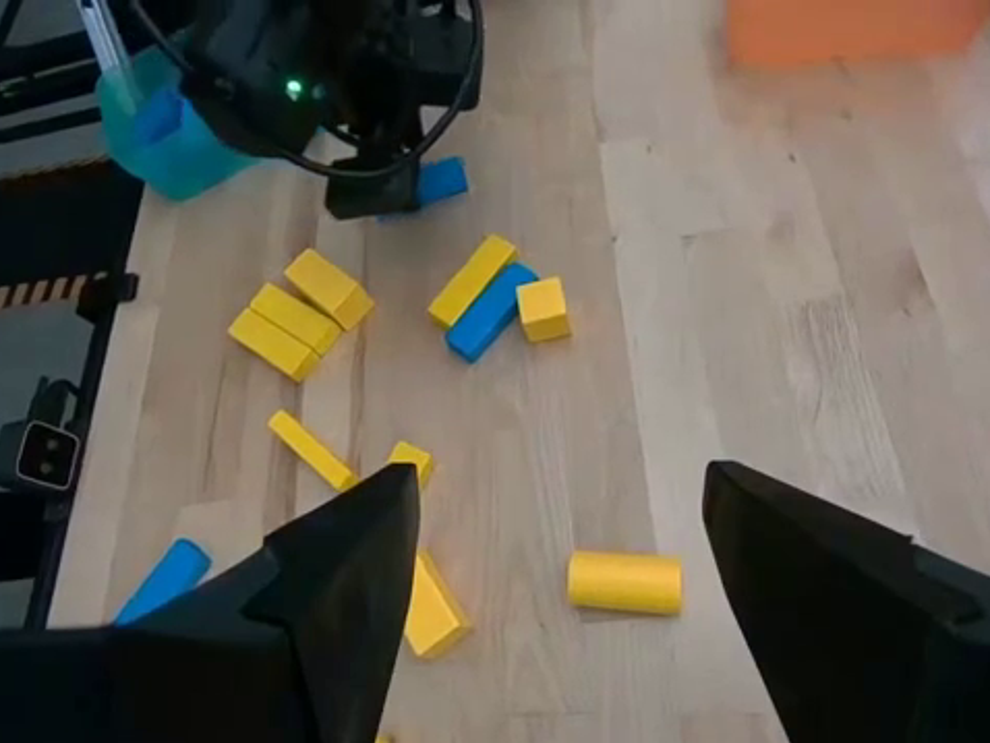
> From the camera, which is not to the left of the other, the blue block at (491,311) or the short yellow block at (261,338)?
the blue block
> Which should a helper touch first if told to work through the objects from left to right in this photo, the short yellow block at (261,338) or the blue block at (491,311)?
the short yellow block
